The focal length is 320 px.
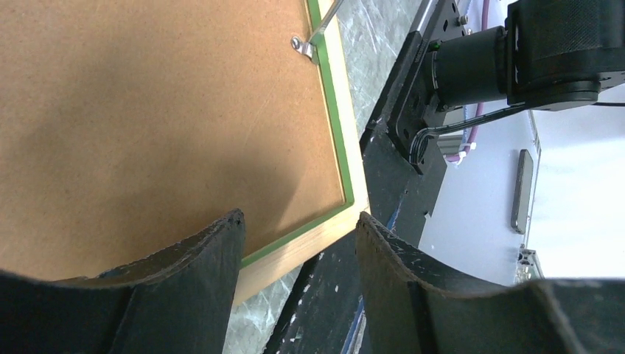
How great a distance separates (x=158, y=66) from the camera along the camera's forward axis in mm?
125

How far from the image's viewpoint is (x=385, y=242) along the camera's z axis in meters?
0.103

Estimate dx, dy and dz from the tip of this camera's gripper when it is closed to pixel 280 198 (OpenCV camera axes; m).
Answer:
(-0.011, -0.007, 0.023)

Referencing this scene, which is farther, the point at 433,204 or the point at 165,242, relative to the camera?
the point at 433,204

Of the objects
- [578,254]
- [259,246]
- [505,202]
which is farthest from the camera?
[578,254]

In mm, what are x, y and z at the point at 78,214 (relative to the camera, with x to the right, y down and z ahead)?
(-79, 12, 106)

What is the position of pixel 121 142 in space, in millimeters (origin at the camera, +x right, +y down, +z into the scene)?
(-70, -13, 116)

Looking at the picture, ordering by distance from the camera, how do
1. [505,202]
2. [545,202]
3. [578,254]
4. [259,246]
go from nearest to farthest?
[259,246], [505,202], [545,202], [578,254]

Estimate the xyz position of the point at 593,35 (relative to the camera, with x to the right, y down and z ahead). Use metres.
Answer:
(0.183, -0.093, 0.204)

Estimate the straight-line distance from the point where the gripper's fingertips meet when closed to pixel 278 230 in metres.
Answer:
0.027

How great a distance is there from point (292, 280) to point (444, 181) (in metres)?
0.226

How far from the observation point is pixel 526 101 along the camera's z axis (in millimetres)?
246

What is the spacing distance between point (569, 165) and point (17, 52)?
46.67 inches

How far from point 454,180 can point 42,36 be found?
0.365 meters

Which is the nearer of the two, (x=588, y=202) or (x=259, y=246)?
(x=259, y=246)

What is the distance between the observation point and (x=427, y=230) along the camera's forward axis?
12.34 inches

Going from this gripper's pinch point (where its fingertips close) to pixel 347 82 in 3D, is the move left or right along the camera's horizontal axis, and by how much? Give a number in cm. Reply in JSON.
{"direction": "right", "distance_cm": 2.9}

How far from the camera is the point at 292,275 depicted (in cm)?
19.2

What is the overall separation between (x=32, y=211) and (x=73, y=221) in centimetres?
1.1

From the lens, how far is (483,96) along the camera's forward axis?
0.910 feet

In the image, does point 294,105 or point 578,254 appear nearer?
point 294,105

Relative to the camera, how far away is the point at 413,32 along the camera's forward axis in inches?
11.87

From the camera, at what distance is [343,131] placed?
0.200 meters

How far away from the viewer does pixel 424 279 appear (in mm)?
73

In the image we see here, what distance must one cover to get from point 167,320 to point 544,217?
4.830 ft

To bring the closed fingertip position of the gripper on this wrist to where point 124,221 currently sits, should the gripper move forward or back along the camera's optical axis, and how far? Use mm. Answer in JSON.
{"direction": "back", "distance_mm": 33}

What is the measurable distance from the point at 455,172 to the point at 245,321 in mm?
293
